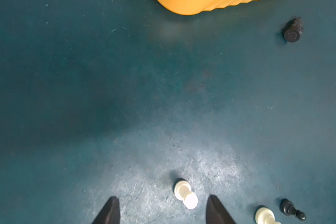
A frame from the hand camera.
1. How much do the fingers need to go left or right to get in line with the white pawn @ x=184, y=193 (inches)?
right 0.9 inches
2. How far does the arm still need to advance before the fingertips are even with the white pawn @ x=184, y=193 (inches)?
around 2.6 inches
